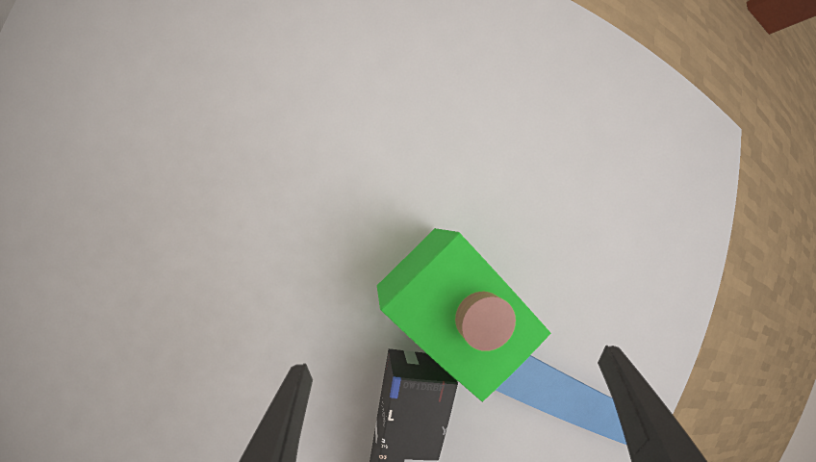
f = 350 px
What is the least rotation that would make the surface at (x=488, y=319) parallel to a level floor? 0°
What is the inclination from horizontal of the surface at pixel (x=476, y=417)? 0°
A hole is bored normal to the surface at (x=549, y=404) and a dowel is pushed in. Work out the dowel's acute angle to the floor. 90°
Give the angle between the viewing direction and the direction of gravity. 7°
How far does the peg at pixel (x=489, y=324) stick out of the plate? 0.01 metres
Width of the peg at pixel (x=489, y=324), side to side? 0.02 metres
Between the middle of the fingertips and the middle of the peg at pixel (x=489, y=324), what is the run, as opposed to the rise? 0.02 metres
